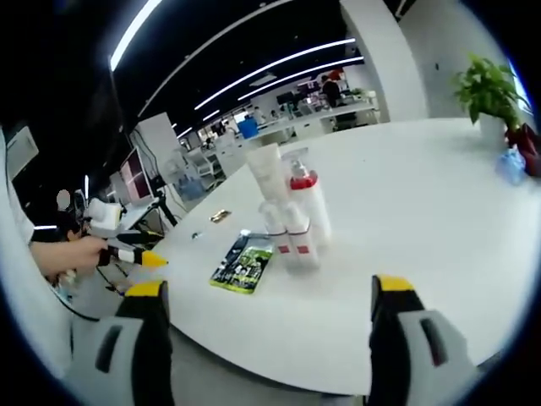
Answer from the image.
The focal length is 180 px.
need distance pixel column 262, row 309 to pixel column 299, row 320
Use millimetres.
Around 61 millimeters
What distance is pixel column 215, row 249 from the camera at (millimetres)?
Around 412 millimeters
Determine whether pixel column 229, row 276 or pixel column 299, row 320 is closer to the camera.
Pixel column 299, row 320
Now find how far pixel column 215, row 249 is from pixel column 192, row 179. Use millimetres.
Around 3569 millimeters
